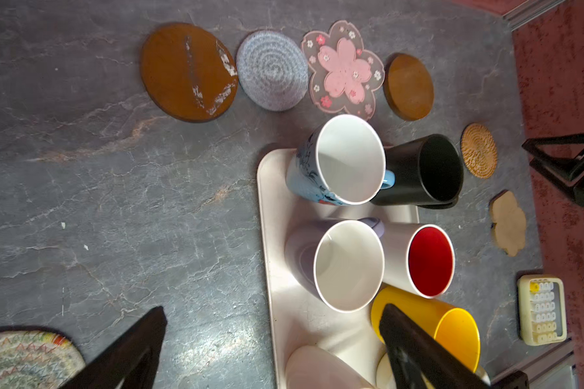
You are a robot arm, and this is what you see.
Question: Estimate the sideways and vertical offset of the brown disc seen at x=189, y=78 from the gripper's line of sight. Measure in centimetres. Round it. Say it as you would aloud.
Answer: Left: ten centimetres and up: eight centimetres

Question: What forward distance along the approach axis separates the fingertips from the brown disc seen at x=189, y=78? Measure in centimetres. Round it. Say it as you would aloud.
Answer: Twenty-three centimetres

